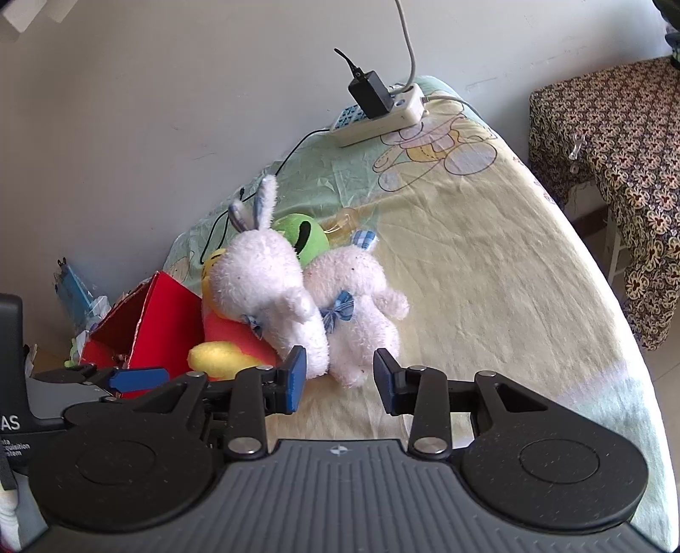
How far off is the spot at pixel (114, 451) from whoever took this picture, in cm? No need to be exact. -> I'd say 4 cm.
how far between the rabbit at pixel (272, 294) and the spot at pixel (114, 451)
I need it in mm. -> Roughly 176 mm.
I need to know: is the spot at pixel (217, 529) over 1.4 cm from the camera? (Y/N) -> Y
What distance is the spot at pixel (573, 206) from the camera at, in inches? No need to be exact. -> Looks like 29 in.
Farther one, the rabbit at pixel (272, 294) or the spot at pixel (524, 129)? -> The farther one is the spot at pixel (524, 129).
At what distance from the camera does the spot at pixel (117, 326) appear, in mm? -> Maybe 413 mm.
